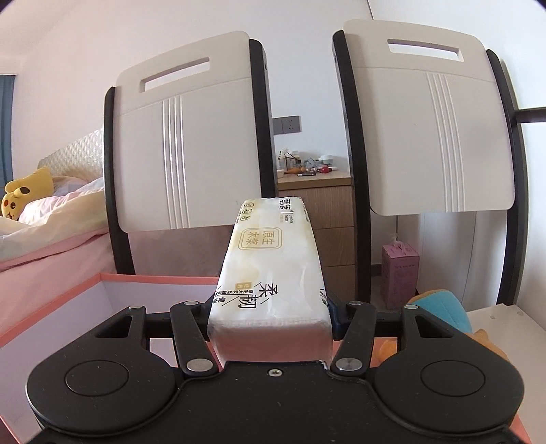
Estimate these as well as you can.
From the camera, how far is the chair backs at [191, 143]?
It's about 367 mm away.
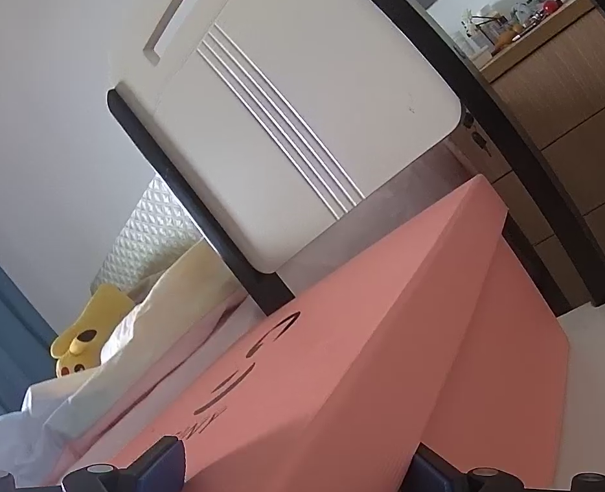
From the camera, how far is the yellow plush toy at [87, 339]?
It's about 1252 mm away.
